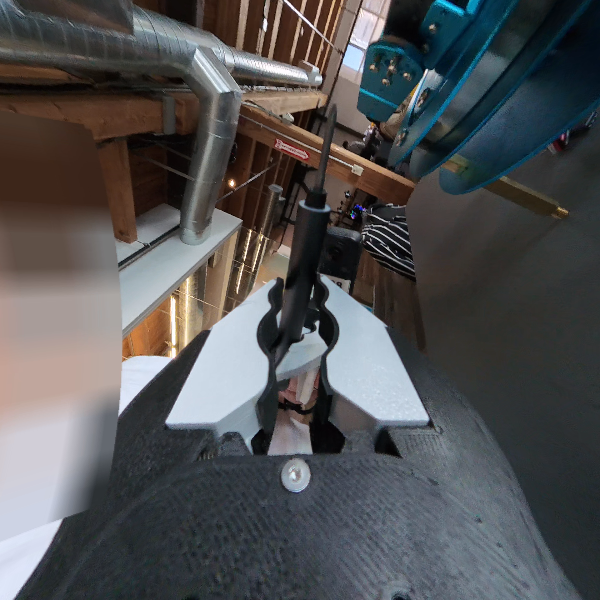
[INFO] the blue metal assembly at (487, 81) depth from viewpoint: 7 cm
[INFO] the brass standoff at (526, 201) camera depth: 10 cm
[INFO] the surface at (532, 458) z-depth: 8 cm
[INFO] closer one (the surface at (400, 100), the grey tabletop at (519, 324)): the grey tabletop at (519, 324)
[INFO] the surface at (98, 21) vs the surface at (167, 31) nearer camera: the surface at (98, 21)
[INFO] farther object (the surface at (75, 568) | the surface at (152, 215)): the surface at (152, 215)
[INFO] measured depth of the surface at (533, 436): 8 cm
